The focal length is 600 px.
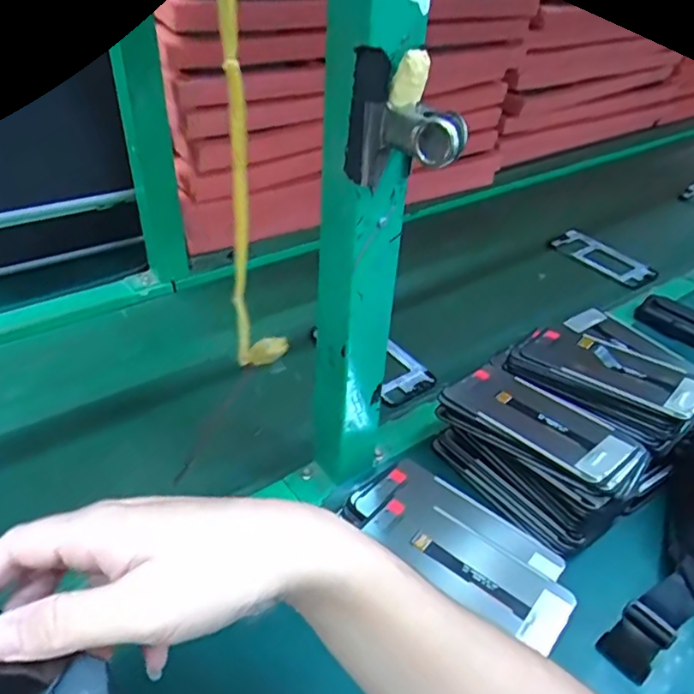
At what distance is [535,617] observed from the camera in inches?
16.24

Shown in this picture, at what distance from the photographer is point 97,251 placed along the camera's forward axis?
2.688ft

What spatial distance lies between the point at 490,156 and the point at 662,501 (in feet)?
2.32

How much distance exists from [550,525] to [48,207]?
0.69 metres

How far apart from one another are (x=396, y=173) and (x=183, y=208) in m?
0.46

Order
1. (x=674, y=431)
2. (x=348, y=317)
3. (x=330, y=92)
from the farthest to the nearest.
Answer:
(x=674, y=431), (x=348, y=317), (x=330, y=92)

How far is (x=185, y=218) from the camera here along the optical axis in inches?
30.40

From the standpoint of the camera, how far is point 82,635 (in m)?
0.23

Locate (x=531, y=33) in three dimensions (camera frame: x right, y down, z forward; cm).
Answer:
(28.2, -47.8, 91.2)

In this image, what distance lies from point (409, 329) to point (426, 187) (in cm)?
31.9

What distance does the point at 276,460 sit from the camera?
604 millimetres

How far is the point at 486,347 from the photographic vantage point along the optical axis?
3.559 ft

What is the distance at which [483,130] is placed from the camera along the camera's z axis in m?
1.02

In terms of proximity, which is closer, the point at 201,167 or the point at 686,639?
the point at 686,639

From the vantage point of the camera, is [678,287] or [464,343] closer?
[678,287]

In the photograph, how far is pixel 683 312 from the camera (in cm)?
74.8

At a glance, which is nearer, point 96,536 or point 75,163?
point 96,536

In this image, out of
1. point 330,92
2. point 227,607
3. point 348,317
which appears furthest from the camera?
point 348,317

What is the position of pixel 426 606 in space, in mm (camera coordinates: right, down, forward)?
(37, 121, 278)

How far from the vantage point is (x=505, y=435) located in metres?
0.50

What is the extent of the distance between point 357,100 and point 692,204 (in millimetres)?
1067

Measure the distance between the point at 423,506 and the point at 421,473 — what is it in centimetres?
3.6

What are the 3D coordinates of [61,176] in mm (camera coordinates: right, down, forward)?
(-447, -267, 934)
